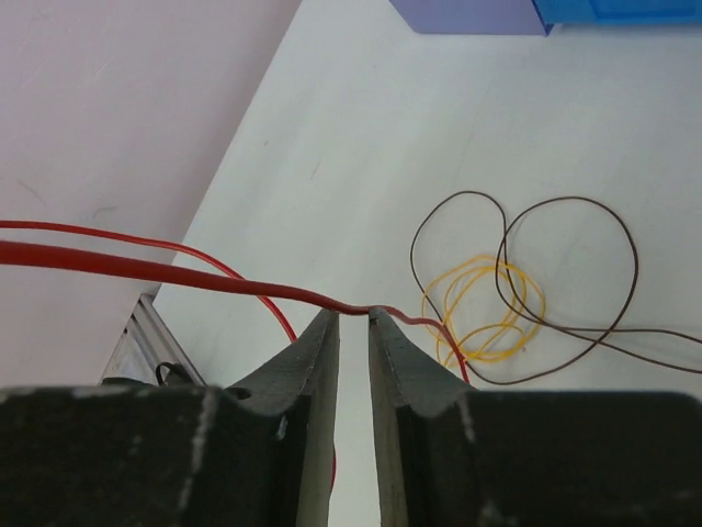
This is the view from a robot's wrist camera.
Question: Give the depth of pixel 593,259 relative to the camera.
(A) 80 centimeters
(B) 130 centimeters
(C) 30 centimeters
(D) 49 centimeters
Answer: C

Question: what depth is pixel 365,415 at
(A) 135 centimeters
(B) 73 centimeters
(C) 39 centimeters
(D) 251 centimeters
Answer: C

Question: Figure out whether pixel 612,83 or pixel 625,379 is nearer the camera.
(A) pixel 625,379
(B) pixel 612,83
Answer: A

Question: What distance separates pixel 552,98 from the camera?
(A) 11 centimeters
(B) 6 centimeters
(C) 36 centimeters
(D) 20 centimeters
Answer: C

